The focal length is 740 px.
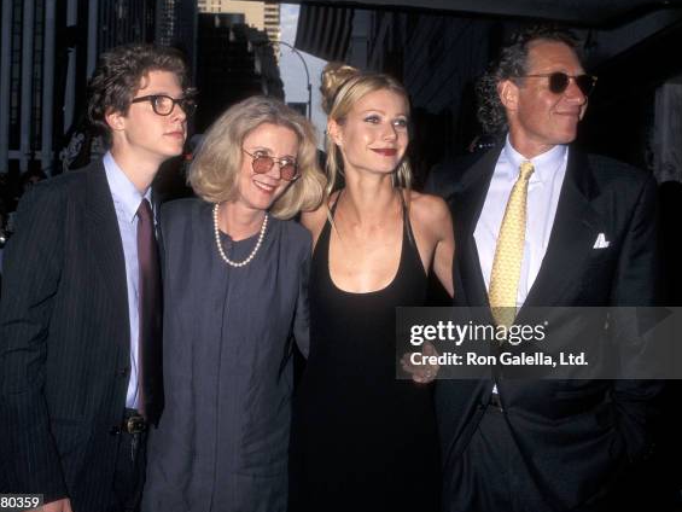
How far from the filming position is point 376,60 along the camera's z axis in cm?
4876

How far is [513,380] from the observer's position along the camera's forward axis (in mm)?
3024

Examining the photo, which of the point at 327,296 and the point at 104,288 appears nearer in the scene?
the point at 104,288

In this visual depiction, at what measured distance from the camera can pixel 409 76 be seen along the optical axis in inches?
1251

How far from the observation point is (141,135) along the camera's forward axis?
299 cm

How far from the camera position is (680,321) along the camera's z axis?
4128 mm

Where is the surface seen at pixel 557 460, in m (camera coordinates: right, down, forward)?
(0.87, 0.82, 2.98)

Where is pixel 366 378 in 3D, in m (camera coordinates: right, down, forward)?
(0.11, 0.54, 3.29)

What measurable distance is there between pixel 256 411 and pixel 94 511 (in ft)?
2.36

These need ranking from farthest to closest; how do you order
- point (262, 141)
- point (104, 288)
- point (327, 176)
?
point (327, 176)
point (262, 141)
point (104, 288)

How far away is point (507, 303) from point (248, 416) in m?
1.16

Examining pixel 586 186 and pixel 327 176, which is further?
pixel 327 176

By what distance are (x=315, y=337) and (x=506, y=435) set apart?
0.93m

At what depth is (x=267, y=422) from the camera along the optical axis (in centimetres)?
309

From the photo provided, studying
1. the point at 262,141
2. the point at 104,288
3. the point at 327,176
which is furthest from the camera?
the point at 327,176

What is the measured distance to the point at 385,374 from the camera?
3294 millimetres

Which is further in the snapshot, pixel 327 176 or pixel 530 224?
pixel 327 176

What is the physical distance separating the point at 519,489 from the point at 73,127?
5.79 metres

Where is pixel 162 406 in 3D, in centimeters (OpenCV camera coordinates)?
(-71, 60, 293)

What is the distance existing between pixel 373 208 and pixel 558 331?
111 cm

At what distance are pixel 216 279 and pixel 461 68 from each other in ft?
54.6

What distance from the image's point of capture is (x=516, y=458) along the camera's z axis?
3049 mm

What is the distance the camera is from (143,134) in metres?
2.98
